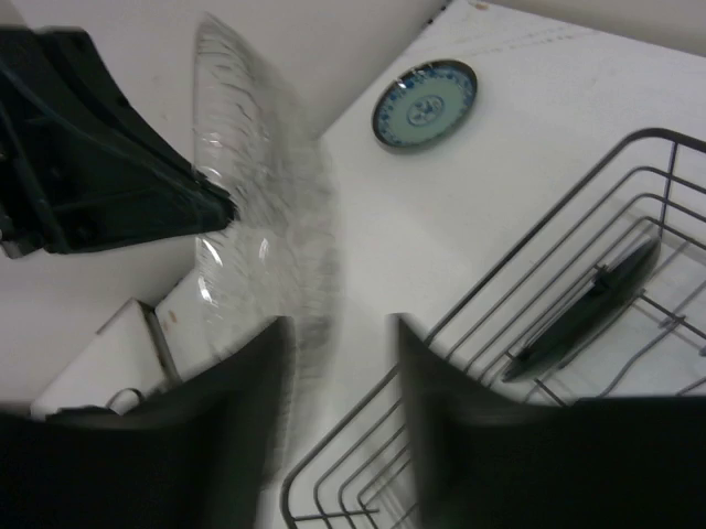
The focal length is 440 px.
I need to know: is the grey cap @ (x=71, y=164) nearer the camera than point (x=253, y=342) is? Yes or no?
I can't answer that: there isn't a grey cap in the photo.

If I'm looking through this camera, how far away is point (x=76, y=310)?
It's roughly 70.4 cm from the lens.

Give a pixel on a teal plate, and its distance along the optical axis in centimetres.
(x=425, y=105), 59.6 cm

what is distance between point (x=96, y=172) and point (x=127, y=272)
It's about 57.5 cm.

